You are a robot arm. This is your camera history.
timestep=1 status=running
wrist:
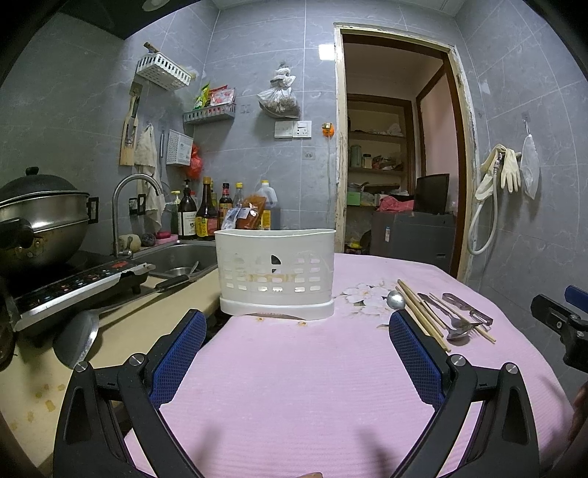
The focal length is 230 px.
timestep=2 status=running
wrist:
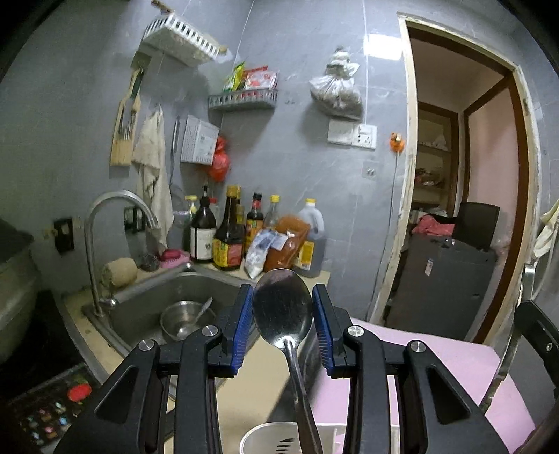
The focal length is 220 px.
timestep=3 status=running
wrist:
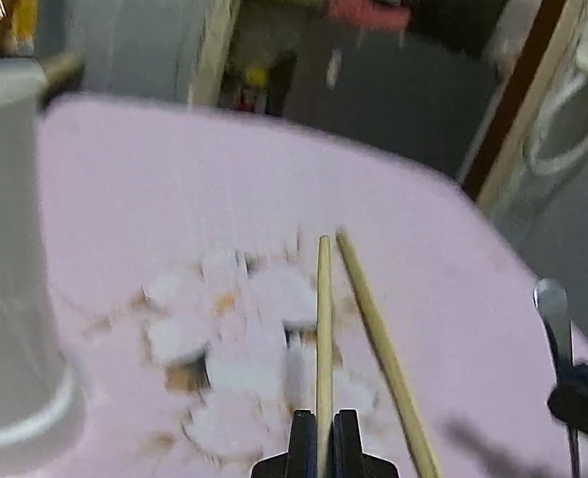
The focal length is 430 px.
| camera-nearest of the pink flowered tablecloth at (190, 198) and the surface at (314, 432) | surface at (314, 432) |
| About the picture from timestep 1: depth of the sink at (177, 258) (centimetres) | 82.2 |
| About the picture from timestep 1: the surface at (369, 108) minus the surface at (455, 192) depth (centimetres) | 79.0 |
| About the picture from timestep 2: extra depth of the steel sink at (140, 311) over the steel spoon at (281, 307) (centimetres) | 34.7 |
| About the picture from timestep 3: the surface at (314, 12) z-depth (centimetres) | 182.3 |
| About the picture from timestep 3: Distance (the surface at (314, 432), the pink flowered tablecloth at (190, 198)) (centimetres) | 24.4 |
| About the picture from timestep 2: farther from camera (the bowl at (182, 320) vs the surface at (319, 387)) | bowl at (182, 320) |
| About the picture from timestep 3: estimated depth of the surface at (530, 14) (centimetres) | 105.8 |
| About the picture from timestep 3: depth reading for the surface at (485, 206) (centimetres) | 101.8 |
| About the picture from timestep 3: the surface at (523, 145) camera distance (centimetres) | 86.5 |
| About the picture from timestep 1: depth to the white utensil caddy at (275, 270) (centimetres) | 31.7 |
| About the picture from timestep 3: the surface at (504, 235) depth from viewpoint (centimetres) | 103.2 |
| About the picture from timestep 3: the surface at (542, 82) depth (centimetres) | 82.9 |
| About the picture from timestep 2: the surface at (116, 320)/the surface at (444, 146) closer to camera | surface at (116, 320) |
